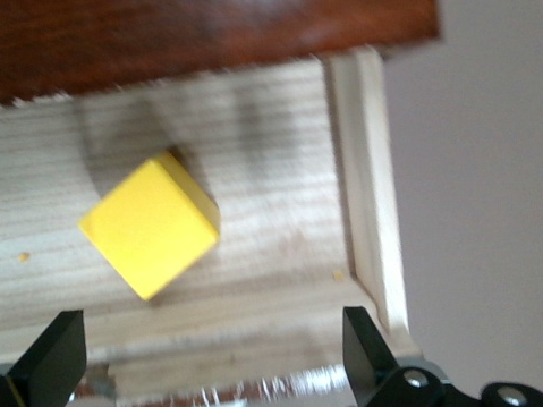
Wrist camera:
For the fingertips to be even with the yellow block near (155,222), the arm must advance 4.4 centimeters.
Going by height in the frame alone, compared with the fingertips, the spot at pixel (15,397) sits lower.
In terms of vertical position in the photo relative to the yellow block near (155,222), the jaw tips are further down.
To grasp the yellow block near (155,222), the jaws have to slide left.
